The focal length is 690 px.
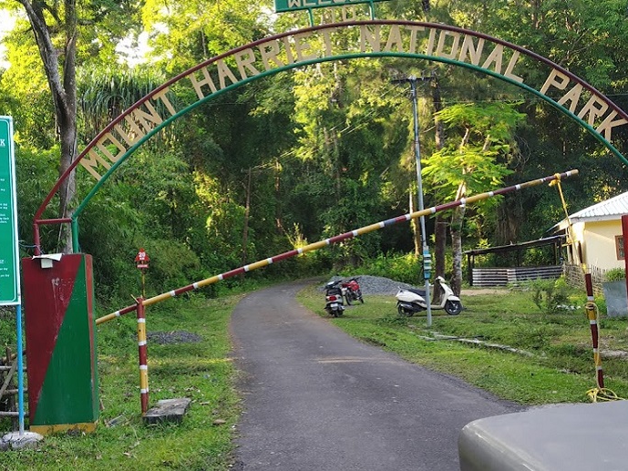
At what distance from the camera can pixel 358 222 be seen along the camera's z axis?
38211 millimetres

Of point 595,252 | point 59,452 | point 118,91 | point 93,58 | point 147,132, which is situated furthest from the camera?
point 595,252

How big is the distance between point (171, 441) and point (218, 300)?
25.4 metres

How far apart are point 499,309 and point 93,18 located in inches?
535

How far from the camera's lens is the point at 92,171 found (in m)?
7.19

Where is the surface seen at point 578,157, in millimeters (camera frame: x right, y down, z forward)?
(14171, -4205, 37358)

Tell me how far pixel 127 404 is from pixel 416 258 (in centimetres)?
3140

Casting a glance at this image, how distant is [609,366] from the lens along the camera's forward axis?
9.87 metres

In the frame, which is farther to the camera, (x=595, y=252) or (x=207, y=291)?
(x=207, y=291)

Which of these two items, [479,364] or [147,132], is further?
[479,364]

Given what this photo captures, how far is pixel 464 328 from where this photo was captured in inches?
611

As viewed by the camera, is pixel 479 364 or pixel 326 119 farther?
pixel 326 119

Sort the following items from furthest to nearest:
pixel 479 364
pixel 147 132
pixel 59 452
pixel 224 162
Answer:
pixel 224 162 → pixel 479 364 → pixel 147 132 → pixel 59 452

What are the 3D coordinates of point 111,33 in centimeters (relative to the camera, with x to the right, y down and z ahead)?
(-449, -449, 1514)

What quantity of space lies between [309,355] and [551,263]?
2837 cm

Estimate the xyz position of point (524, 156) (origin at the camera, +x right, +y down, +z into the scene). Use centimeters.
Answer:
(1103, -416, 3642)

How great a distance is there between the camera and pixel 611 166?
36.9m

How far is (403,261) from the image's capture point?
126 ft

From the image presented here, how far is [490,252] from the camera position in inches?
1498

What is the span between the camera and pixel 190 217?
1353 inches

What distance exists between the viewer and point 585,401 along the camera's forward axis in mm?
7572

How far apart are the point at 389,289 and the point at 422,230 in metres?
12.1

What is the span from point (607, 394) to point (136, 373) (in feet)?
22.5
